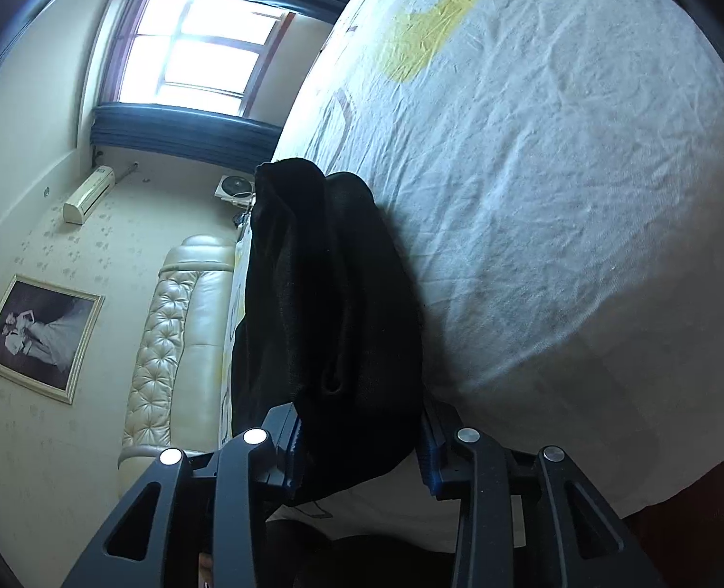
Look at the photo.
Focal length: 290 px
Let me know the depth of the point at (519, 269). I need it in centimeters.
8.7
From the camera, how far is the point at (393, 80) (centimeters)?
20.2
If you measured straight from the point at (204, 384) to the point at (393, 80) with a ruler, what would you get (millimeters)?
1475
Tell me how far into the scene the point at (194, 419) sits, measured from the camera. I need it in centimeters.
112.2
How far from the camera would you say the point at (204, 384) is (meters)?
1.257
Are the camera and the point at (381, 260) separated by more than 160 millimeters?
Nope
